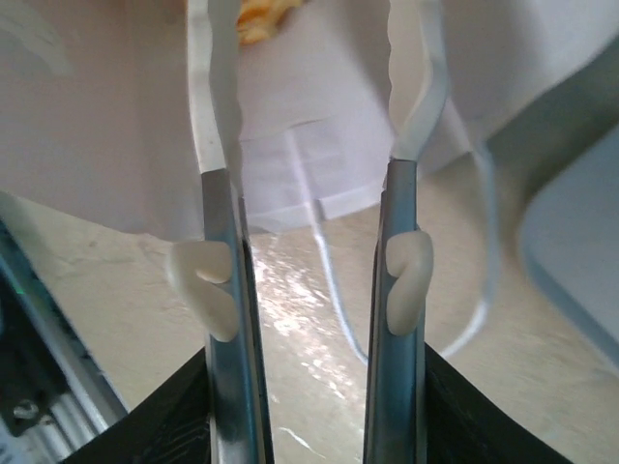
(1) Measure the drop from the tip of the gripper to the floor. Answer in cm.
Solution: 11.4 cm
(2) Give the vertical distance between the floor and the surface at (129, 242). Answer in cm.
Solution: 0.0 cm
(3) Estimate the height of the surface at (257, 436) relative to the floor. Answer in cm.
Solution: 14.0 cm
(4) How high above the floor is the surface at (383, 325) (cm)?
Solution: 13.0 cm
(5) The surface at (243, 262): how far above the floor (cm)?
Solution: 12.8 cm
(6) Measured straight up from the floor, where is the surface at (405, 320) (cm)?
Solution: 13.1 cm
